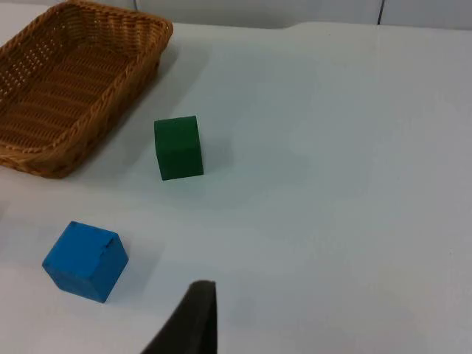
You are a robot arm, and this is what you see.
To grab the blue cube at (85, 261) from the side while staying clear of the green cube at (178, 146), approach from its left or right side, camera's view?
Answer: left
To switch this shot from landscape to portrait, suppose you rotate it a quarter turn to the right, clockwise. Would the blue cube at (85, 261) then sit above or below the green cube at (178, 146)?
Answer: above
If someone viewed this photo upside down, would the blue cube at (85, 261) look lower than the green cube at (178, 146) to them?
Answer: no
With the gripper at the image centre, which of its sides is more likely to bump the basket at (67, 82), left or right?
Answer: left
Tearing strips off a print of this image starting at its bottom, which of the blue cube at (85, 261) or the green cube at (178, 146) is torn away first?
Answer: the blue cube
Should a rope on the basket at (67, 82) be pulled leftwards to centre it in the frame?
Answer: no
